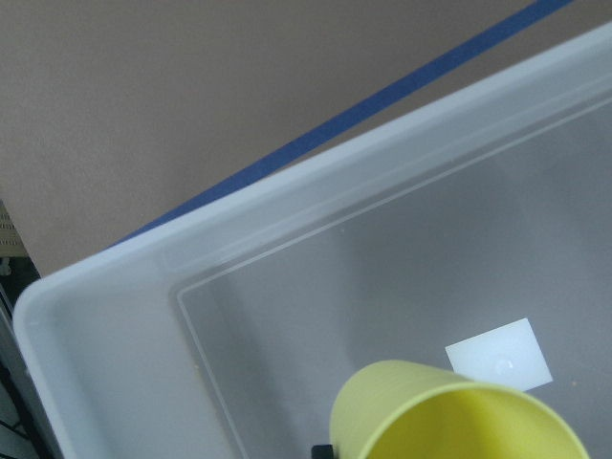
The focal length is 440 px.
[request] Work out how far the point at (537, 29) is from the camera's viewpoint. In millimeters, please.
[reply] 239 mm
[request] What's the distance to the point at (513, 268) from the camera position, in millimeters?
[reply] 231 mm
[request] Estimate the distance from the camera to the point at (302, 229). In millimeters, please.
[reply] 242 mm
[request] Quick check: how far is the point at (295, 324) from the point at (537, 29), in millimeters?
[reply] 207 mm
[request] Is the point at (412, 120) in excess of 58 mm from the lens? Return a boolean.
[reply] true
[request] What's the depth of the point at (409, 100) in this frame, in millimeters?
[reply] 244 mm
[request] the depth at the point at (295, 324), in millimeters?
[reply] 241 mm
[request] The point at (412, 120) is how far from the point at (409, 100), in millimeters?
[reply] 112 mm
